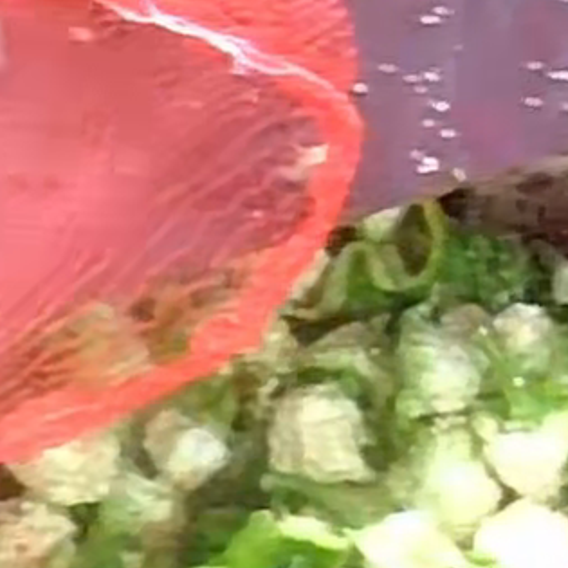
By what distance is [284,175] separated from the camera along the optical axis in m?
0.601

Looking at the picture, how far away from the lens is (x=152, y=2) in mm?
577

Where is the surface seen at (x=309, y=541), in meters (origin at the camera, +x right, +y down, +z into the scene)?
(0.011, 0.110, 0.567)

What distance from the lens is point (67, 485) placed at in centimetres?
61.9

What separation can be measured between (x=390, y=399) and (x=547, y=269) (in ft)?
0.477

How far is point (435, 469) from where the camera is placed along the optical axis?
0.615m

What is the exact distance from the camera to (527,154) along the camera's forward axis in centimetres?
61.0

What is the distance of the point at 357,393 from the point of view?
0.642 m

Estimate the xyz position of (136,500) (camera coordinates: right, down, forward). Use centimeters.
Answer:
(-7.0, 10.3, 64.6)

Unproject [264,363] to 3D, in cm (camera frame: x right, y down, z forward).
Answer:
(-0.9, 3.8, 64.4)

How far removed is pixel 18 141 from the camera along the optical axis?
59.6 centimetres

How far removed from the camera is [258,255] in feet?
1.880

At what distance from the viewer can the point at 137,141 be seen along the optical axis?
605mm
